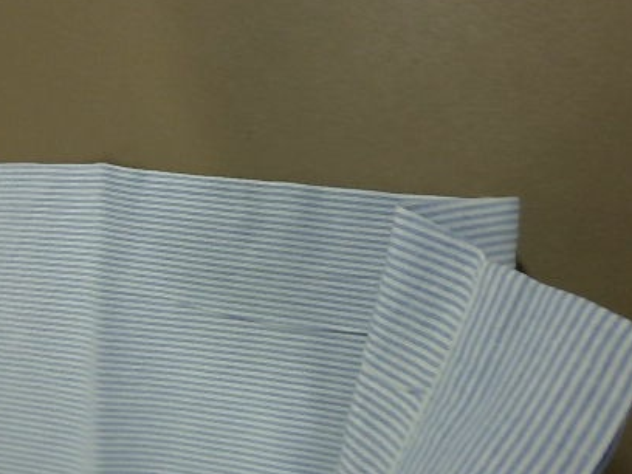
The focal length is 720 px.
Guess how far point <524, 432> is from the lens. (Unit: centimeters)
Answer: 18.5 cm.
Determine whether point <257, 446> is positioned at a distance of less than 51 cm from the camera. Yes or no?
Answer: Yes.
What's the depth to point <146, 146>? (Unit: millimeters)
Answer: 281 mm.
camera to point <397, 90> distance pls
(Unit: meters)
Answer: 0.253 m.
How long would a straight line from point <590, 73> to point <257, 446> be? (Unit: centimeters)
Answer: 17.2 cm.
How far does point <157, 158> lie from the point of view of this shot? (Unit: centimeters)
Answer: 27.9 cm.
